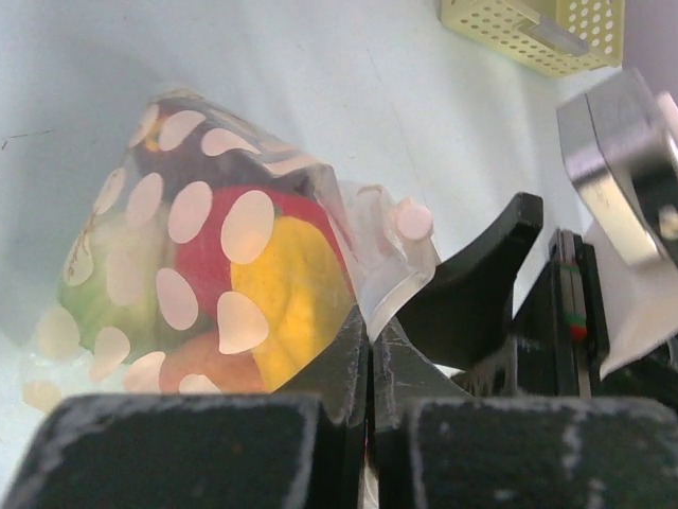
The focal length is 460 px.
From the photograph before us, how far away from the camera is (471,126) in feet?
1.59

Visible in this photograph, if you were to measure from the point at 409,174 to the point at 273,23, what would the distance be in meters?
0.18

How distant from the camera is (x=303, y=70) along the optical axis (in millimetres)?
389

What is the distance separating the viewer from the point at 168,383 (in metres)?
0.20

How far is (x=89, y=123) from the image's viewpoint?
314 mm

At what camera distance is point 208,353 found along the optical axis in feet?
0.62

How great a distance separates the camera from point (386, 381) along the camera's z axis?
0.08 m

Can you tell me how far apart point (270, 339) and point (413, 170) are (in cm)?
31.0

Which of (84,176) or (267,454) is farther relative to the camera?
(84,176)

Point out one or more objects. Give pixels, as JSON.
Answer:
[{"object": "whitish zipper", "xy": [400, 284]}]

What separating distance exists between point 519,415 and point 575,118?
0.390 feet

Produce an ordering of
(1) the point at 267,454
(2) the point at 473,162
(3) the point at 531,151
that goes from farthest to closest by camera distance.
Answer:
(3) the point at 531,151 > (2) the point at 473,162 > (1) the point at 267,454

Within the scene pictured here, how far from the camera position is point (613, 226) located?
0.373ft

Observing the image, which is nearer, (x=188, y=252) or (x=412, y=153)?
(x=188, y=252)

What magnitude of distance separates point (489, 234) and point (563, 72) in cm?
44.9

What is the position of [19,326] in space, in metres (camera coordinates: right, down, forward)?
(-0.196, 0.044, 0.296)

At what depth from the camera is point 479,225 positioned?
48.8 centimetres

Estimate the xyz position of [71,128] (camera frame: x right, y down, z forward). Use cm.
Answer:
(-17.3, -8.1, 30.9)
